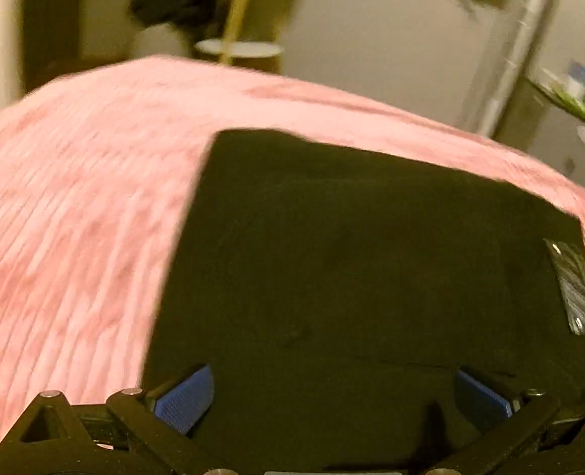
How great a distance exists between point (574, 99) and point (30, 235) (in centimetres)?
197.5

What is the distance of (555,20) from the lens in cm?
128.7

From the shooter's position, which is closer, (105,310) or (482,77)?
(105,310)

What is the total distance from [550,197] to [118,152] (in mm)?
505

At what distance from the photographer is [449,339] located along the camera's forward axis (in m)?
0.181

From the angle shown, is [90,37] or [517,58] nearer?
[517,58]

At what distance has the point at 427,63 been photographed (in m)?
1.719

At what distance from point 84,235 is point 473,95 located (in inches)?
77.47

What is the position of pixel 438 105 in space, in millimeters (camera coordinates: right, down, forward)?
(748, -718, 1825)

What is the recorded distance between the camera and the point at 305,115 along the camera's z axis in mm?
423

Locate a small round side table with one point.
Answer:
[240,46]

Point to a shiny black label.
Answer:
(578, 288)

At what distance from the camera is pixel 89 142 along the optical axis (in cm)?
35.2

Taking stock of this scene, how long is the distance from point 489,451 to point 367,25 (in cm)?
200.5

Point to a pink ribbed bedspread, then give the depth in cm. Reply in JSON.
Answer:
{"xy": [53, 227], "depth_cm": 26.3}

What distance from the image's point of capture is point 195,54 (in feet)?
5.546

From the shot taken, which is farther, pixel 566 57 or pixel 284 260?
pixel 566 57

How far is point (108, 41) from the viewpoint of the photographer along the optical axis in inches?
77.78

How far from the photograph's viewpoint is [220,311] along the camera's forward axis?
189mm

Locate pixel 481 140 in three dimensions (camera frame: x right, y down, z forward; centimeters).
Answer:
(27.3, -15.1, 49.9)
